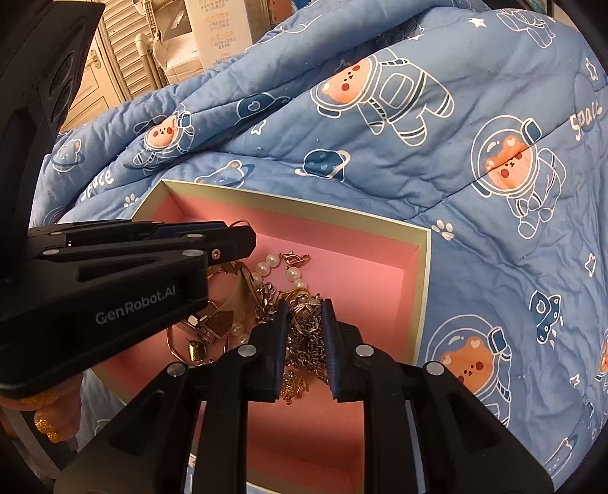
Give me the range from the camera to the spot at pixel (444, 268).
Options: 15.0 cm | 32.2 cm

15.0 cm

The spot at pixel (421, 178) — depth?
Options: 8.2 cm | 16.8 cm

16.8 cm

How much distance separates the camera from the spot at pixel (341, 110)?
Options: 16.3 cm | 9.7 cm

16.3 cm

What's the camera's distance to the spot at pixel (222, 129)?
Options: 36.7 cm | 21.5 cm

21.5 cm

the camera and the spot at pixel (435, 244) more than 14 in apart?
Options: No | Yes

No

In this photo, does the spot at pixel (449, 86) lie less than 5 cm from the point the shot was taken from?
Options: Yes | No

No

